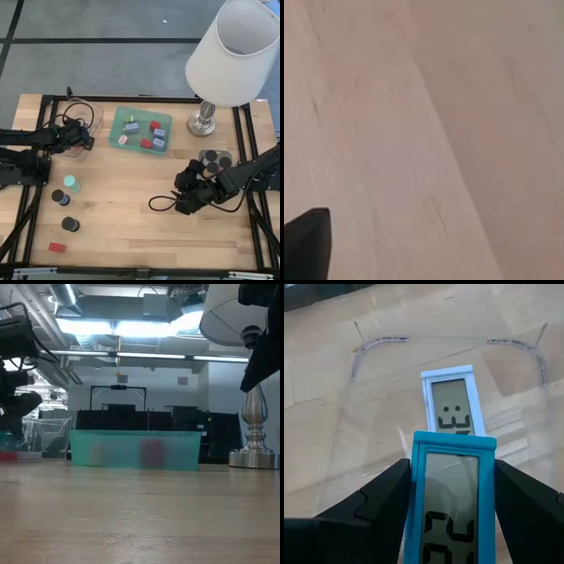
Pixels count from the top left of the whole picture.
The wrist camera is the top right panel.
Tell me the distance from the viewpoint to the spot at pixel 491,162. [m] ~0.238 m
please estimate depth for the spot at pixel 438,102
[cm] ~24.5 cm
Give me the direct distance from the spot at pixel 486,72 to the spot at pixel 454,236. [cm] ~9.2 cm
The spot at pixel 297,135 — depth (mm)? ~227 mm
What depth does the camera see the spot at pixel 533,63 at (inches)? ~10.4 in
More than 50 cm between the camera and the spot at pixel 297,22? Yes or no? No
